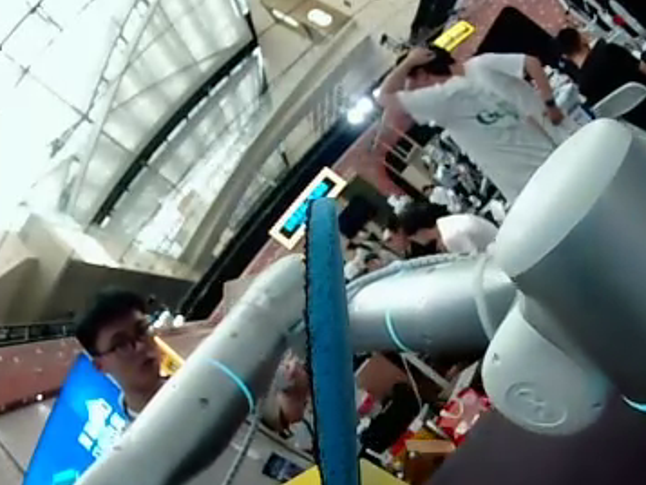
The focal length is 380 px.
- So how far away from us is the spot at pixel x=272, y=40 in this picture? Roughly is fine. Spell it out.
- Six hundred twenty-six centimetres.
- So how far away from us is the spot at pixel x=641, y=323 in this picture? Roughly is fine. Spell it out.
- Ten centimetres.
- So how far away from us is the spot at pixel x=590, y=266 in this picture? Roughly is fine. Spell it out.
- Eleven centimetres.
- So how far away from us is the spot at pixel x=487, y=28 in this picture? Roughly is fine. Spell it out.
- Five hundred seventy-six centimetres.
